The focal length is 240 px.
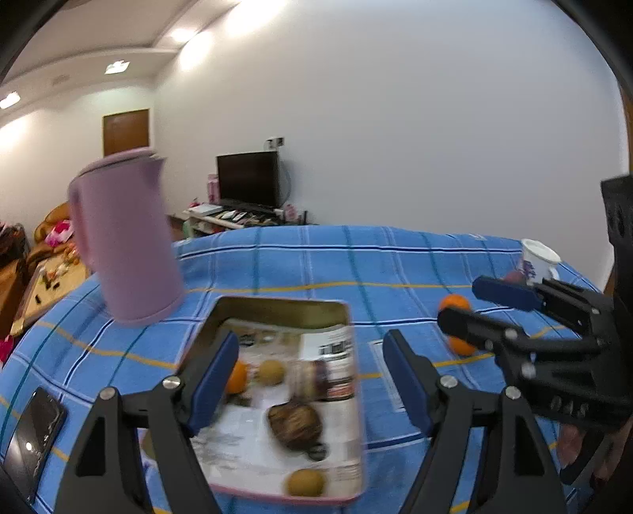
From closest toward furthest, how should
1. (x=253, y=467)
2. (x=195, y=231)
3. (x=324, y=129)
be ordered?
1. (x=253, y=467)
2. (x=324, y=129)
3. (x=195, y=231)

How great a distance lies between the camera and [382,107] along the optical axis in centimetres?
113.8

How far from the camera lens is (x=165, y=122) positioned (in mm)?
2650

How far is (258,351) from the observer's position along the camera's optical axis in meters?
0.247

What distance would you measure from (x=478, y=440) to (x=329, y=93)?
1.742 meters

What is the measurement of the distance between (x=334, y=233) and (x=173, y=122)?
136.96 inches

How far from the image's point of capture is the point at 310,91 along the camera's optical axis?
4.403ft

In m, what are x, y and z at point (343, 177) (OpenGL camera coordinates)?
(0.218, 0.606, -1.482)

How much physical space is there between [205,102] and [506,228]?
2.904 meters

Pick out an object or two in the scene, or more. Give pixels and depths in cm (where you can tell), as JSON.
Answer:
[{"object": "white mug", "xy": [540, 259]}, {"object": "open rectangular tin box", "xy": [277, 307], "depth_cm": 26.5}, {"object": "brown scaly fruit", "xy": [295, 425], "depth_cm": 14.7}, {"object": "black phone", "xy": [34, 431]}, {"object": "tall lilac jug", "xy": [127, 237], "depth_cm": 22.6}]

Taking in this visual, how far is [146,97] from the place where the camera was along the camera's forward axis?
8.494 ft

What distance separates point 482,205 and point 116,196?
1.435m

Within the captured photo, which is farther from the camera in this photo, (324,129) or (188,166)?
(188,166)

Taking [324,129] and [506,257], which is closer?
[506,257]

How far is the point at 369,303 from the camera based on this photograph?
321 mm

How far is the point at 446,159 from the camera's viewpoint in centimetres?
105.9

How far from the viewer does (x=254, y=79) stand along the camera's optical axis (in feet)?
5.053

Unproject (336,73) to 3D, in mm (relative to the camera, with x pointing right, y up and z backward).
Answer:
(172, 1281, -1182)
